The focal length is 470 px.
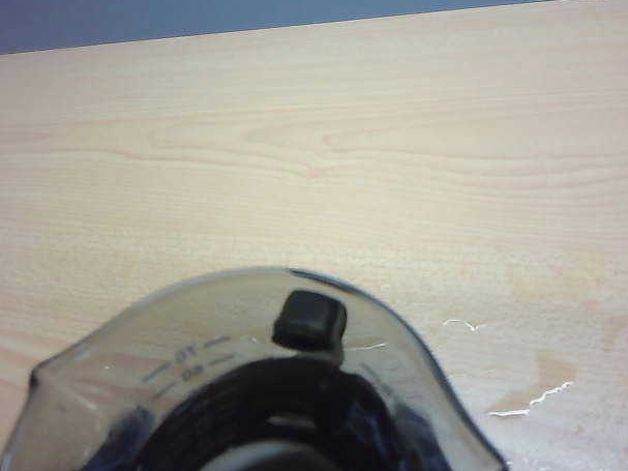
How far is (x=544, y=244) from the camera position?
0.165m

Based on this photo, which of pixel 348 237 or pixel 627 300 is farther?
pixel 348 237

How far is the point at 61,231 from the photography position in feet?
0.746

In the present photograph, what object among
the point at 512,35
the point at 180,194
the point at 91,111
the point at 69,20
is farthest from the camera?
the point at 69,20

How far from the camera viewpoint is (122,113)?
1.083 ft

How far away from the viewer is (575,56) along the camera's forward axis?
27.2cm

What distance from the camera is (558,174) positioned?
193mm

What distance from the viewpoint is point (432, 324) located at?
5.80 inches

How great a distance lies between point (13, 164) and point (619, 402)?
33.0cm

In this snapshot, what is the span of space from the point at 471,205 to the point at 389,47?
19.3 centimetres

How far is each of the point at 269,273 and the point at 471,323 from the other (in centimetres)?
7.5

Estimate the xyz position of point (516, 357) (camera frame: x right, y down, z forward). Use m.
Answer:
(0.058, 0.035, 0.134)

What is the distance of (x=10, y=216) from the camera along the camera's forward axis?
0.247 metres

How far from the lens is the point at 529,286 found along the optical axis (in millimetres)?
152

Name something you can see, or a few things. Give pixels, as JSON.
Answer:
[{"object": "cup", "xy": [191, 350]}]

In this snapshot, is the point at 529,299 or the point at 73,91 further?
the point at 73,91

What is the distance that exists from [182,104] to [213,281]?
0.186m

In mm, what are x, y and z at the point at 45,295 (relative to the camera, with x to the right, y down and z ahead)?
(-109, 24, 193)
